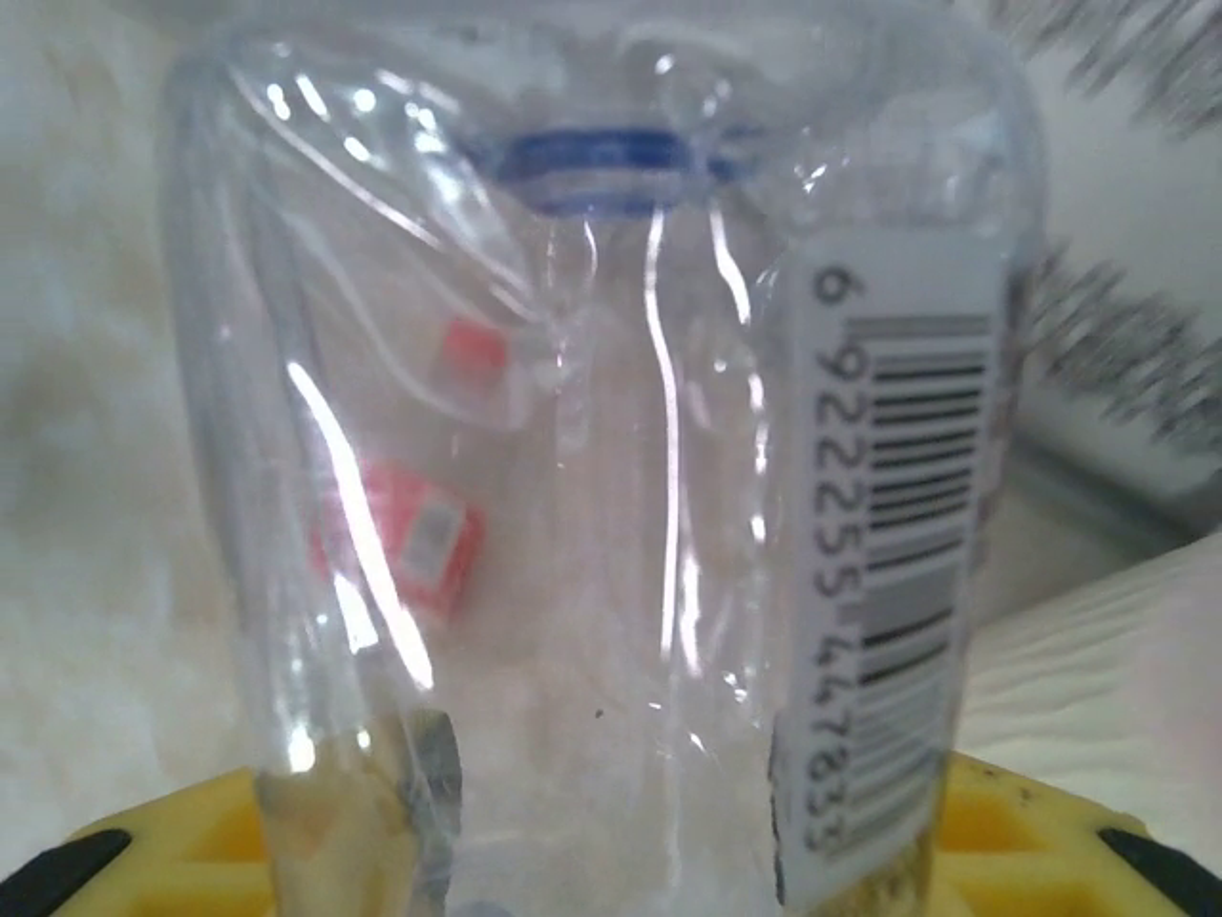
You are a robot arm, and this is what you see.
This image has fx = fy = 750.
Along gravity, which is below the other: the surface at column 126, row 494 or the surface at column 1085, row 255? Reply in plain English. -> The surface at column 126, row 494 is lower.
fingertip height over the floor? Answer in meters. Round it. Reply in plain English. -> The drop is 0.24 metres.
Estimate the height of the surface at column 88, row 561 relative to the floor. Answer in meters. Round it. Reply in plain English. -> It's 0.00 metres up.
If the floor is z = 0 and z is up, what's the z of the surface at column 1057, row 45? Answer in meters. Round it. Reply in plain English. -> Its height is 0.17 metres.
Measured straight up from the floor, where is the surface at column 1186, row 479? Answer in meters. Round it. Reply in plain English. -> It's 0.02 metres up.
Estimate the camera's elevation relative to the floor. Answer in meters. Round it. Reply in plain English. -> The camera is at 0.34 metres.
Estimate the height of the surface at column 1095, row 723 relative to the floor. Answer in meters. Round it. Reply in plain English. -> It's 0.15 metres up.
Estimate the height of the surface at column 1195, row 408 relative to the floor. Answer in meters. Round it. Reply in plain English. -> It's 0.06 metres up.
